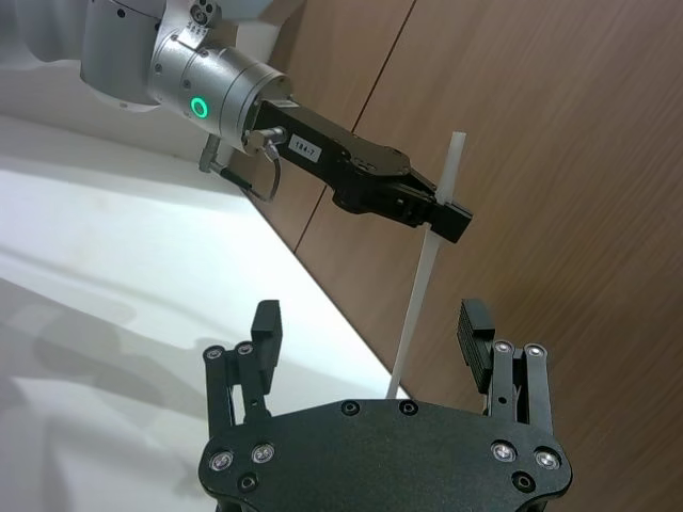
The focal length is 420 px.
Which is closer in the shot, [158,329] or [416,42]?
[158,329]

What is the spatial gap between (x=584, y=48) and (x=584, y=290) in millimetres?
301

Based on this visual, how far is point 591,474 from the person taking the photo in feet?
1.467

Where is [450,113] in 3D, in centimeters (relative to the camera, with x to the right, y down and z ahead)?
(17.2, -22.8, 67.0)

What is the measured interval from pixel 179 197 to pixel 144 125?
41.8 cm

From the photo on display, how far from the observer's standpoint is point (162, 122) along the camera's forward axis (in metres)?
1.149

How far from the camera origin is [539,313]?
51.4cm

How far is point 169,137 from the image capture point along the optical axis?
1179mm

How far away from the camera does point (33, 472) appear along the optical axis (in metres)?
0.292

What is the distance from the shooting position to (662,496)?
0.399 meters

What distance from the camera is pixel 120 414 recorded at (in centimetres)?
35.9

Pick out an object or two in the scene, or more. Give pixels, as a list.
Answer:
- straw (432, 257)

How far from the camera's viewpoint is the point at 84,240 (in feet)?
1.883

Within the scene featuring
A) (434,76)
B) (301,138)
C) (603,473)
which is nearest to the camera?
(301,138)

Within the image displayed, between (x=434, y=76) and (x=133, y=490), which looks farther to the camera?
(x=434, y=76)

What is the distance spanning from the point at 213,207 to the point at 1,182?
0.361 meters

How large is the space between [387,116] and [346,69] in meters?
0.226

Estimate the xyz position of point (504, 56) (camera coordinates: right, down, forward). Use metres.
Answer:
(0.234, -0.291, 0.605)
